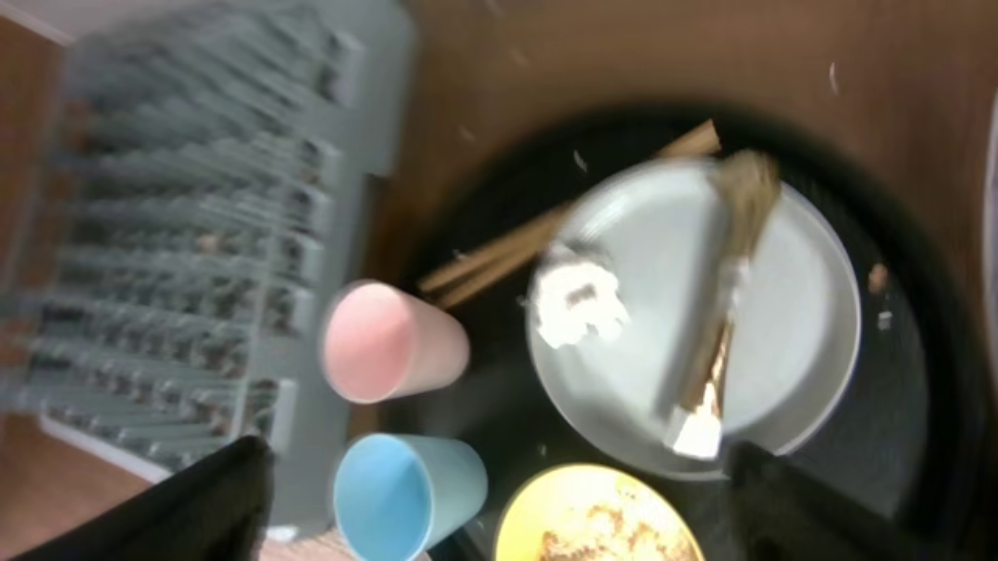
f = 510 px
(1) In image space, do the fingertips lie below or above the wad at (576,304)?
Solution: The fingertips appear below the wad at (576,304) in the photo.
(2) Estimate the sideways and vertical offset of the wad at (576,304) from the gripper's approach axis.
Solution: The gripper should go 0.054 m right and 0.089 m down.
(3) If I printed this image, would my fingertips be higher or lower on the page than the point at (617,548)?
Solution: In the image, the fingertips appear higher than the point at (617,548).
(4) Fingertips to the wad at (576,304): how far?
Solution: It's 0.260 m.
